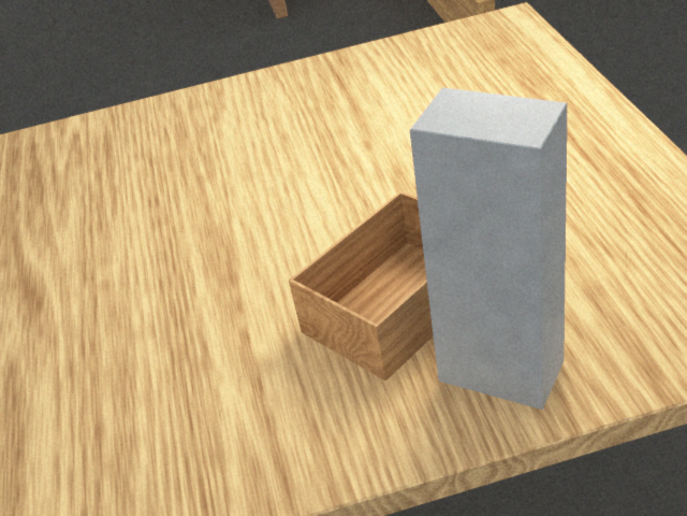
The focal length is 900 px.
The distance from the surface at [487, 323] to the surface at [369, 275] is 0.214 m.
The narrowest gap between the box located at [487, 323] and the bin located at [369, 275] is 0.023 m.
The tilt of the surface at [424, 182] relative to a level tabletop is 90°.
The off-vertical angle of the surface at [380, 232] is 0°.
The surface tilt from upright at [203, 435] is 90°.
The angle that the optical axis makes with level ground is 39°.
